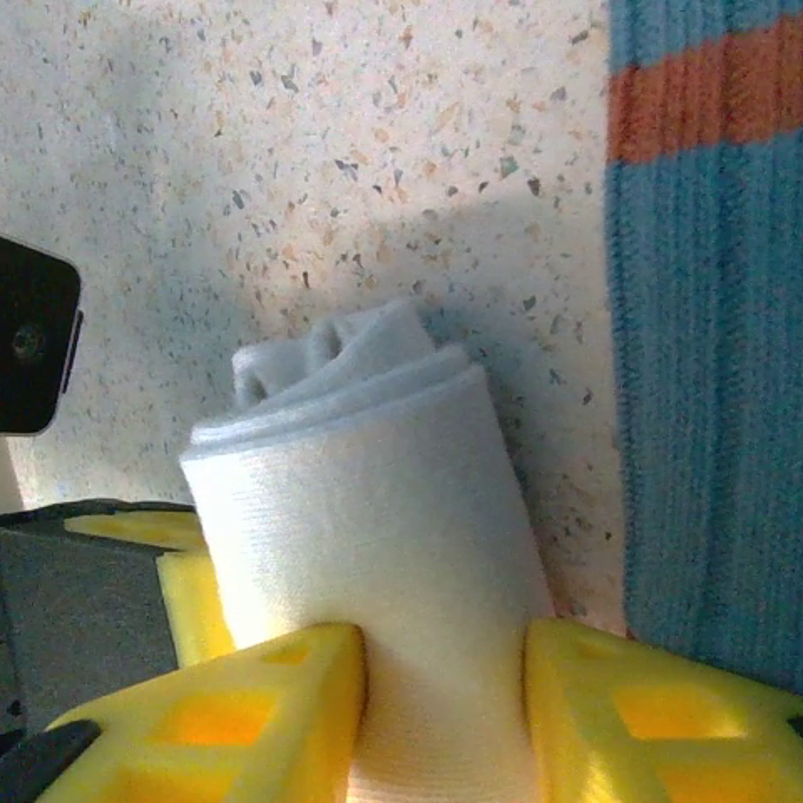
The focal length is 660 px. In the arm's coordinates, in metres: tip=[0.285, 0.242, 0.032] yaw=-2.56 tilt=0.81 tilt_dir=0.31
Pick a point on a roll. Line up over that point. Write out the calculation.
Roll: at (375, 502)
Spot straight below the gripper: (437, 651)
Offset right in the image: about -0.003 m
Offset up in the image: about 0.024 m
Image right, in the arm's axes = (cos(yaw), sin(yaw)) = (cos(-2.56), sin(-2.56)) = (-0.836, -0.549)
Image up, in the arm's axes = (-sin(yaw), cos(yaw)) = (0.549, -0.836)
Move = offset right * image right + offset up * image up = -0.003 * (-0.836, -0.549) + 0.024 * (0.549, -0.836) = (0.016, -0.018) m
Goal = tip + move = (0.285, 0.242) + (0.016, -0.018) = (0.301, 0.224) m
Distance to move = sqrt(0.016^2 + (-0.018)^2) = 0.024 m
Already lined up (within 0.02 m)? 0.024 >= 0.02, so no
